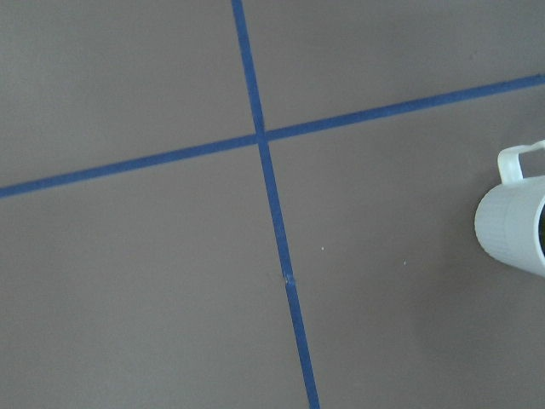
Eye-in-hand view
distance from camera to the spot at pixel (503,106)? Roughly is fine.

About 37 centimetres.

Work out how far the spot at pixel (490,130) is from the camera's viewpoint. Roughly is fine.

About 37 centimetres.

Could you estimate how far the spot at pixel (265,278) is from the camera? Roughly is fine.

About 38 centimetres.

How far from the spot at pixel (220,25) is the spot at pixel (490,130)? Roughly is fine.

About 27 centimetres.

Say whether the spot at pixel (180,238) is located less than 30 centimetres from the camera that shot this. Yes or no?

No.

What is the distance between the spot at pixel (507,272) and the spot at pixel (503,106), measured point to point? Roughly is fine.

About 16 centimetres.

